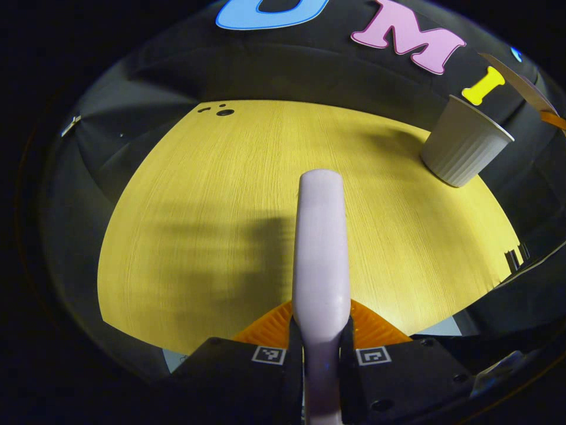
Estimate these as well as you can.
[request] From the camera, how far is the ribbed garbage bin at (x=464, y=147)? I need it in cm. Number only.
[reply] 25.4
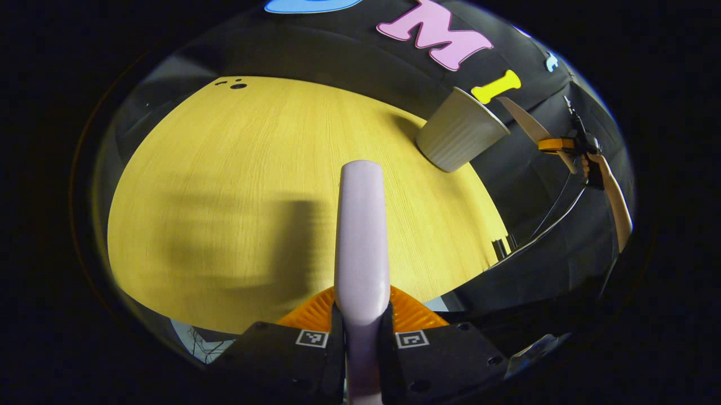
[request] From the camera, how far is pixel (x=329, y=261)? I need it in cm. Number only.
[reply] 21.2
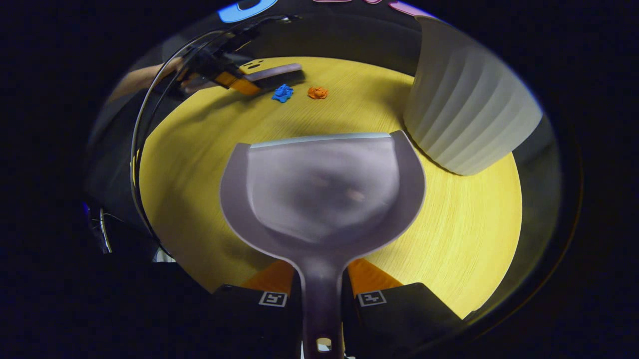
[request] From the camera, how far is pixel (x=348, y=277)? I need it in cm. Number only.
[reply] 9.3
